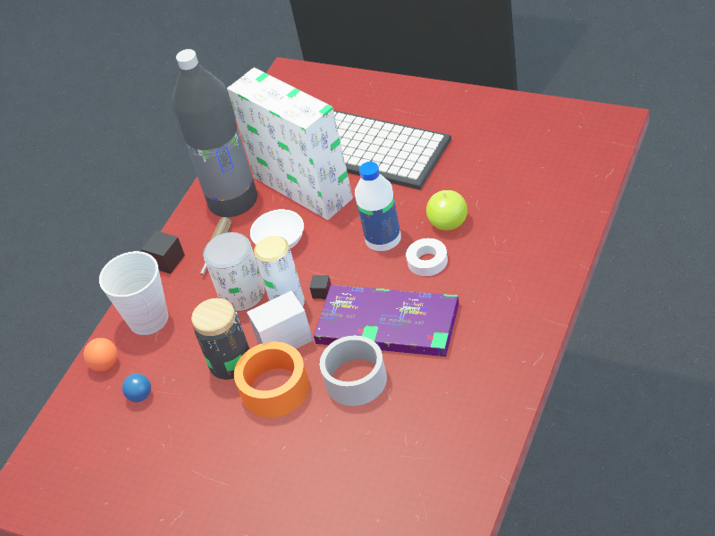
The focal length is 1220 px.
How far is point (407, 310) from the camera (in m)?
1.841
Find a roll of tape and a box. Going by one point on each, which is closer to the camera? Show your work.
Roll of tape: pixel (279, 396), depth ~ 173.8 cm
Box: pixel (291, 142), depth ~ 193.6 cm
Compare the depths: 173.8 < 193.6
Answer: roll of tape
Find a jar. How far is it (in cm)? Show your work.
Location: (219, 336)
Edges: (206, 300), (234, 369)
Size in pixels = sqrt((234 - 206)**2 + (369 - 300)**2) = 74 px
Physical size ~ 11.2 cm
Depth = focal length * physical size / size in pixels = 1220 * 11.2 / 74 = 184.6 cm
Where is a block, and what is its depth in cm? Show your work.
Location: (281, 322)
Edges: (256, 337), (304, 314)
Size in pixels = sqrt((304 - 256)**2 + (337 - 314)**2) = 53 px
Physical size ~ 7.9 cm
Depth = focal length * physical size / size in pixels = 1220 * 7.9 / 53 = 181.8 cm
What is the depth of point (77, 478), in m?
1.754
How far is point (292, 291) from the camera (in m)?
1.860
